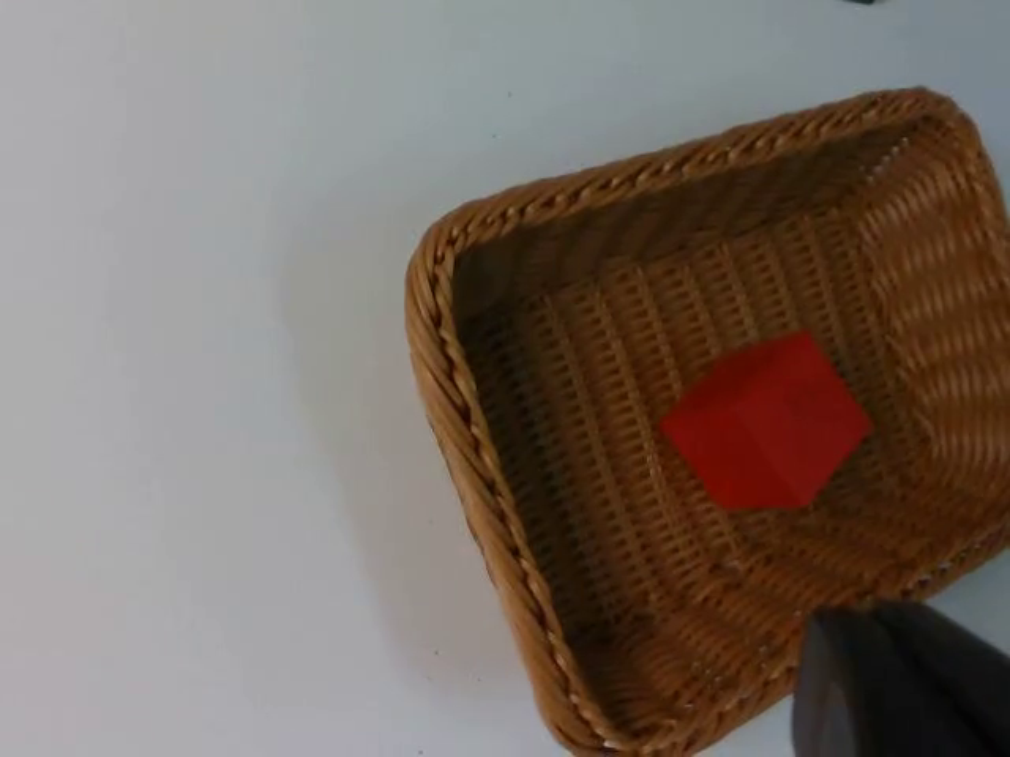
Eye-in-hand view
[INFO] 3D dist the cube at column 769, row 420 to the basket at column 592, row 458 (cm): 7
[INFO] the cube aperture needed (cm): 7
